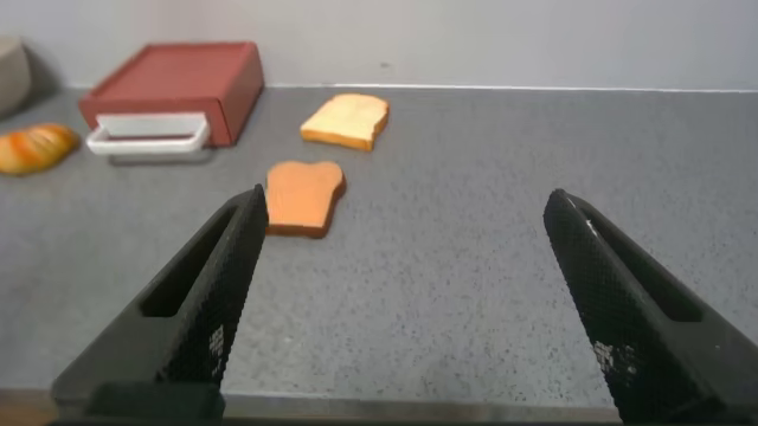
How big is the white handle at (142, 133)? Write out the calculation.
True size ≈ 15.9 cm
Opposite edges: (89, 135), (208, 132)
Size in the image = sqrt((208 - 89)^2 + (135 - 132)^2) = 119 px
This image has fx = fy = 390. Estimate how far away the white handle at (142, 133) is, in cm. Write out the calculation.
Depth = focal length * true size / size in the image = 390 * 15.9 / 119 = 52.1 cm
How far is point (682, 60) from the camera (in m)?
0.658
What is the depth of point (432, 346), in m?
0.326
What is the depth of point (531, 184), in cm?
49.0
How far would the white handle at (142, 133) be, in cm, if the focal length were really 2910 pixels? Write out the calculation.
Depth = focal length * true size / size in the image = 2910 * 15.9 / 119 = 388.8 cm
